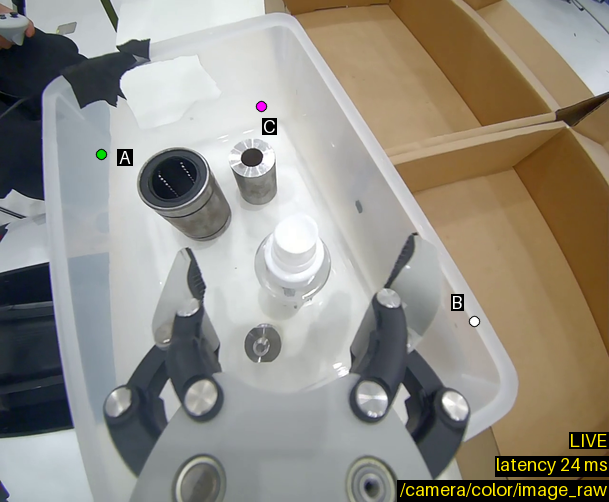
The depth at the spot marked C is 234 mm.
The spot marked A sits 193 mm from the camera.
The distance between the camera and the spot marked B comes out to 106 mm.
